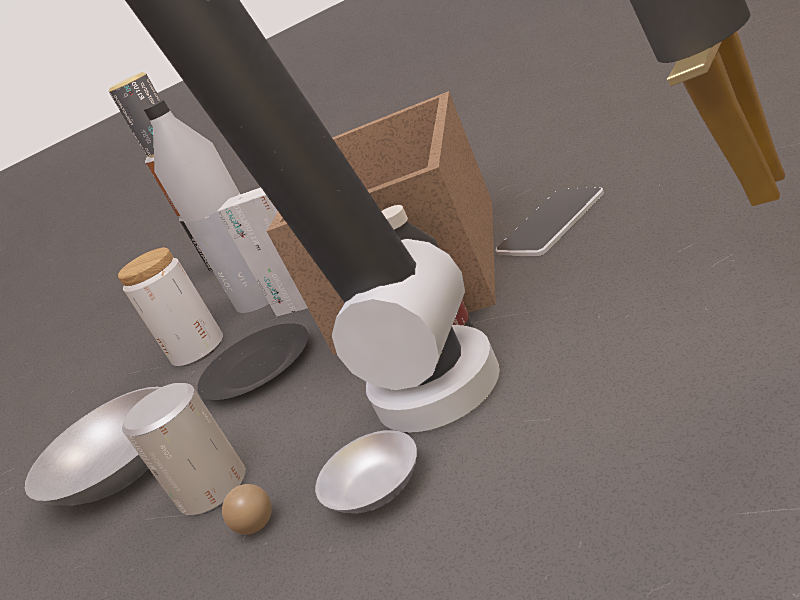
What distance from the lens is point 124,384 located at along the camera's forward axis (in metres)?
1.09

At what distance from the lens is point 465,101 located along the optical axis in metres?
1.66

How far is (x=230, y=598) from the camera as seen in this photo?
0.63 metres

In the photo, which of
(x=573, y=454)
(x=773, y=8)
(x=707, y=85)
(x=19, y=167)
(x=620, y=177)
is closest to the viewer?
(x=707, y=85)

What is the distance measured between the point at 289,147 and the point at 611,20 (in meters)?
1.35

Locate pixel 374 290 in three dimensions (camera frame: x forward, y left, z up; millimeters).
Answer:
(668, 22, 8)

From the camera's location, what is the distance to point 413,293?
669mm

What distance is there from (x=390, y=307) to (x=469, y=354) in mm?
111

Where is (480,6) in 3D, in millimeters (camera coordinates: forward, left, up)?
(2656, -274, 1001)

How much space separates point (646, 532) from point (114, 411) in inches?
26.23

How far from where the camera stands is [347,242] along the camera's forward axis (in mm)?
655

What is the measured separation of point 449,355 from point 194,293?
1.524 ft

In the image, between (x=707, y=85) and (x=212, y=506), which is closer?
(x=707, y=85)

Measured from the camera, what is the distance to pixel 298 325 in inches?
38.90

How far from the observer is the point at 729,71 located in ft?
1.79

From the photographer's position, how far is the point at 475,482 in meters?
0.63

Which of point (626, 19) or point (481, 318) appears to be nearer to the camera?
point (481, 318)

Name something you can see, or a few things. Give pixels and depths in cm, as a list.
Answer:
- can (184, 448): 70.9 cm
